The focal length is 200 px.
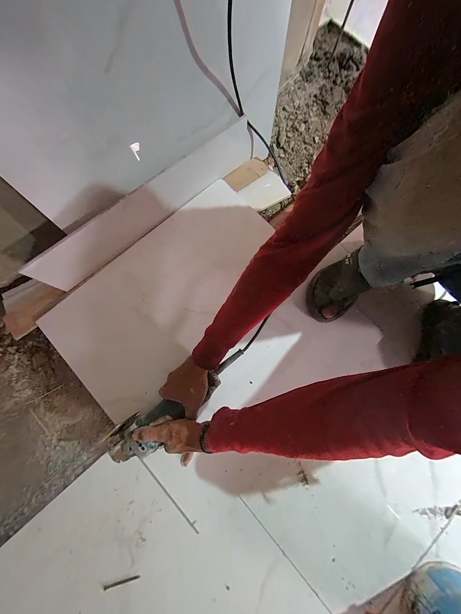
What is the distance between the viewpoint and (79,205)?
41.8 cm

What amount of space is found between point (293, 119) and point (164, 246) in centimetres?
59.7

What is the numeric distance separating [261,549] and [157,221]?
770mm

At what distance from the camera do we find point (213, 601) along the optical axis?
1.303 ft

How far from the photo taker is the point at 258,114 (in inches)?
19.23

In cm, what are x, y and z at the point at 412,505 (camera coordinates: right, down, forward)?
(39.4, 43.2, 43.5)

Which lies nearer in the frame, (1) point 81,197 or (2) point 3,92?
(2) point 3,92

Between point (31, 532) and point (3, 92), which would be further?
point (31, 532)

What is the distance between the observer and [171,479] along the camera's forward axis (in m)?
0.434

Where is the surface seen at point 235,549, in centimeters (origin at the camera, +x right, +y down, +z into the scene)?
(1.1, 49.3, 40.7)

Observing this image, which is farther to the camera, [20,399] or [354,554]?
[20,399]

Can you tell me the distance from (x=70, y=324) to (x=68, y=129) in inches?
15.10

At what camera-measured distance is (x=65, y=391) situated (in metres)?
0.494

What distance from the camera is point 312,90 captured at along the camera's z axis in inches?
25.81

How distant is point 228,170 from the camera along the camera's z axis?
22.05 inches

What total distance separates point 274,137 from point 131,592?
1161 mm

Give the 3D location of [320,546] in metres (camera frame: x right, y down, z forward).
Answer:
(0.187, 0.500, 0.419)

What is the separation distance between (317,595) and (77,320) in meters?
0.774

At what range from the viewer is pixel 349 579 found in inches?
16.20

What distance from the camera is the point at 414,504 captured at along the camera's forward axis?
1.426 feet

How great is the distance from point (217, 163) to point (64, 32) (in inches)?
13.54
